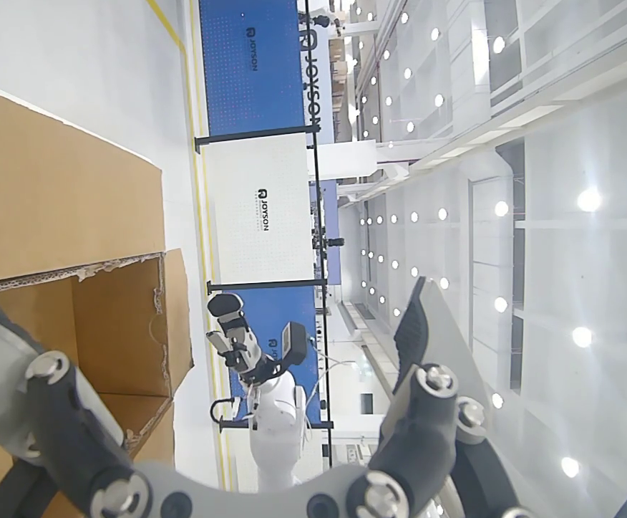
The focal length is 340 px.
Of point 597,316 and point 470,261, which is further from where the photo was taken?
point 470,261

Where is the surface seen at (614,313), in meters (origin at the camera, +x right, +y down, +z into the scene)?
(3.117, 0.564, 3.916)

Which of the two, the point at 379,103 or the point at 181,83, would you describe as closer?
the point at 181,83

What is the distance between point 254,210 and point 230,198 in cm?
24.9

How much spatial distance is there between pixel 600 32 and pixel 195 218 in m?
4.22

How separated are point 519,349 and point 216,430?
4.25 metres

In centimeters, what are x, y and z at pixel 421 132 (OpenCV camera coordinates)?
(179.9, -211.1, 614.1)

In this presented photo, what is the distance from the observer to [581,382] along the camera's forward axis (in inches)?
167.56

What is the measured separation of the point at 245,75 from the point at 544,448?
18.328 feet

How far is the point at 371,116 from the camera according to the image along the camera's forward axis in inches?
277.66

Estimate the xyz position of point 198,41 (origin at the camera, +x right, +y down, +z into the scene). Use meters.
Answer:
(-1.015, -1.957, 2.953)

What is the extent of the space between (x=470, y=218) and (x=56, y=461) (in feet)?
20.23

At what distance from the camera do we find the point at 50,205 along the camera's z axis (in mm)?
225

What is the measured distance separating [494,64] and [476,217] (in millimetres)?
2056

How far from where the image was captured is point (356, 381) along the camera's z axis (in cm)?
630.0

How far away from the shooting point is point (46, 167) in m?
0.22

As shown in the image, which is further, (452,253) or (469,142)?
(452,253)

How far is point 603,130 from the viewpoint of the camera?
3.88 metres

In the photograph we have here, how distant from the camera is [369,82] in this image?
696.5 centimetres

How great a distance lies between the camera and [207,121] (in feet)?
9.93

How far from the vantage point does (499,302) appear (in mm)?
5303

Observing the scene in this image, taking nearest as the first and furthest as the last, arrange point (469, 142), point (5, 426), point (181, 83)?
point (5, 426)
point (181, 83)
point (469, 142)

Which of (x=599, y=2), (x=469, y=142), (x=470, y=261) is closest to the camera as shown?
(x=599, y=2)
